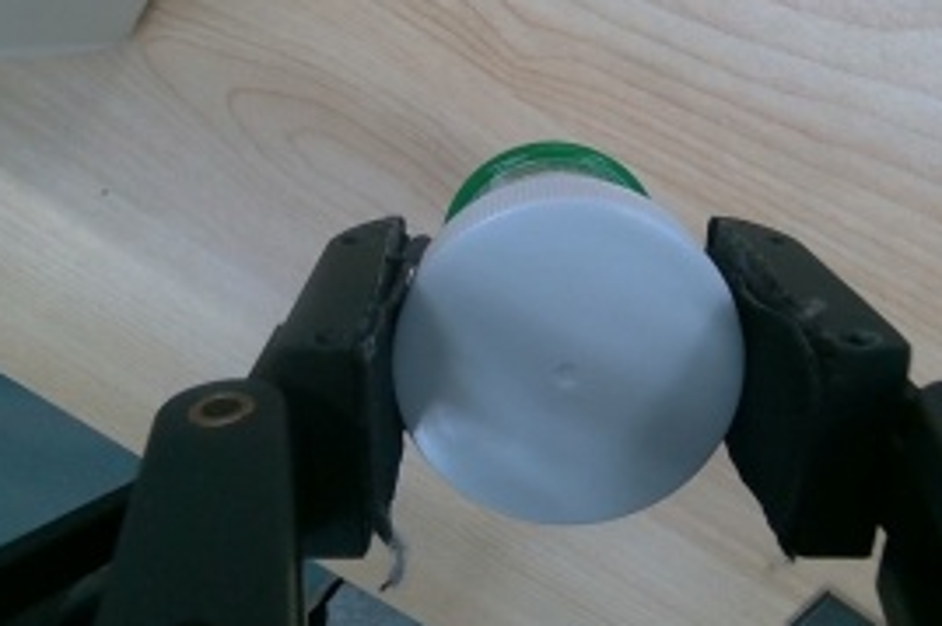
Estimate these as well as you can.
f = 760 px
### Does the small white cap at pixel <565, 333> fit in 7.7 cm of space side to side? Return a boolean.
true

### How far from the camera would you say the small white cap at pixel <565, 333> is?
approx. 8.4 cm

